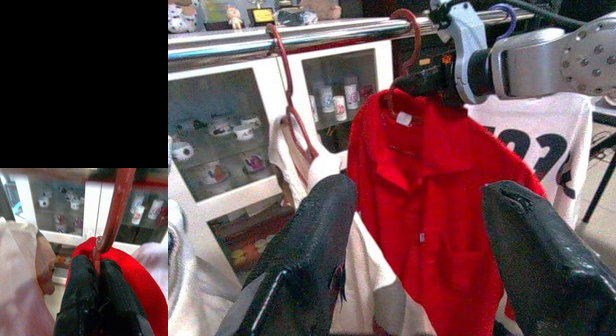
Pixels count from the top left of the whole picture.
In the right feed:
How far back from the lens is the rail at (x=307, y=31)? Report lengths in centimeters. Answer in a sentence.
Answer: The camera is separated from the rail at (x=307, y=31) by 27.9 cm.
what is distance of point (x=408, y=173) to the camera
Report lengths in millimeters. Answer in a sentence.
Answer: The distance from the camera to point (x=408, y=173) is 422 mm.
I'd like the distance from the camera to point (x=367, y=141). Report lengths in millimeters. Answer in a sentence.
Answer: From the lens, point (x=367, y=141) is about 416 mm away.
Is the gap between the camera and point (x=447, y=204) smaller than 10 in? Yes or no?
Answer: no
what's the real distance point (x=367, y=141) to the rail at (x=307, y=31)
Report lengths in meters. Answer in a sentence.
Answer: Measured point to point, point (x=367, y=141) and the rail at (x=307, y=31) are 0.173 m apart.
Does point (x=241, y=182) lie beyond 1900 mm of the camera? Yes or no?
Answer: no
